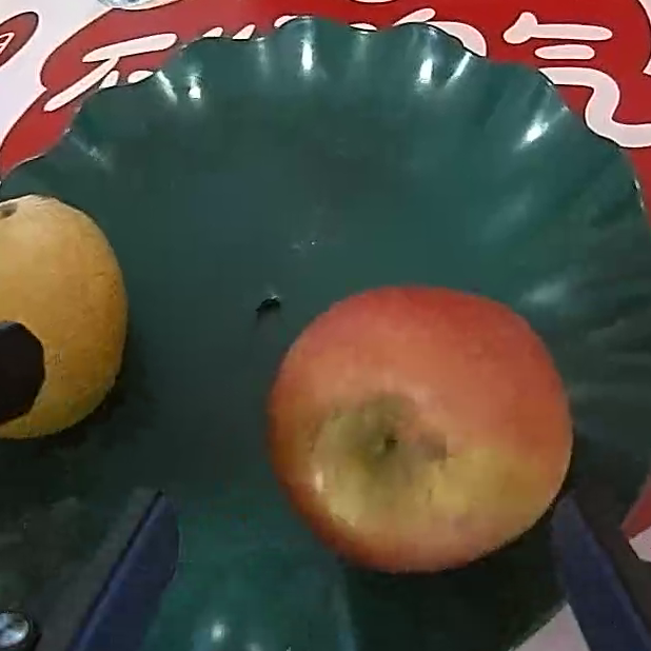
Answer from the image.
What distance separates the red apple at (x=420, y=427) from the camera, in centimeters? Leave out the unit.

12.2

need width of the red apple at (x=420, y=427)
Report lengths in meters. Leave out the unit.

0.065

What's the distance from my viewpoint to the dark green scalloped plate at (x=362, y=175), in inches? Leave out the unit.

8.6

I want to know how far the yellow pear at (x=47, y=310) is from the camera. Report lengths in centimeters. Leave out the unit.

15.7

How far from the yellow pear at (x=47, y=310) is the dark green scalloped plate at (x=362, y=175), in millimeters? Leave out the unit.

114

